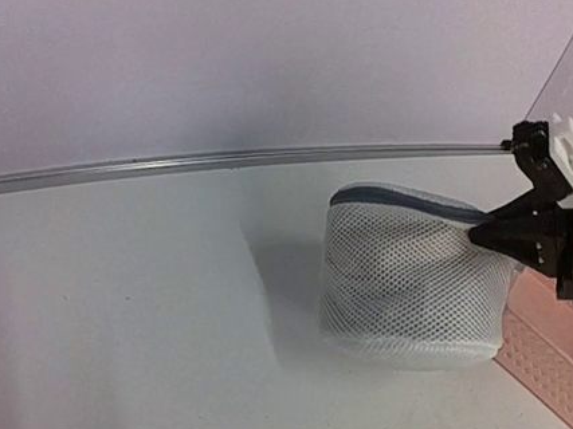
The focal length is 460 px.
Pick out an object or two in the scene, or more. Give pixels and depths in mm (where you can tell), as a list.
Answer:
- metal strip [211, 161]: 648 mm
- mesh [413, 286]

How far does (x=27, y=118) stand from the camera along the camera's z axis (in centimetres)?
51.0

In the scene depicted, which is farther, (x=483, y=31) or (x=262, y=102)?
(x=483, y=31)

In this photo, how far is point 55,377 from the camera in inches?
14.28

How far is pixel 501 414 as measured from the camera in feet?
1.42

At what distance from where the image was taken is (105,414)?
1.152ft

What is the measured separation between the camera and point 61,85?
1.644ft

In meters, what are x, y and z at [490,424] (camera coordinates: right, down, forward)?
(0.219, 0.222, 0.422)

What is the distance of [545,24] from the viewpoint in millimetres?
721

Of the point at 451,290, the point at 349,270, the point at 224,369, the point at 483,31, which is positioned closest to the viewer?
the point at 451,290

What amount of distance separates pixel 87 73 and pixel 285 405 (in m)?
0.44

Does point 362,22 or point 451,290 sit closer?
point 451,290

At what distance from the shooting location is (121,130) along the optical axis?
585mm

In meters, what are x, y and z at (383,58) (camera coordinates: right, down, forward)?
(0.145, -0.239, 0.663)

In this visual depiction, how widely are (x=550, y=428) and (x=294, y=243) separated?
38.3cm

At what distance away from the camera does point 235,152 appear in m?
0.68

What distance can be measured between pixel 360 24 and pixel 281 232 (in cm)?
31.3

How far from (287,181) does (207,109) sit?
150 mm
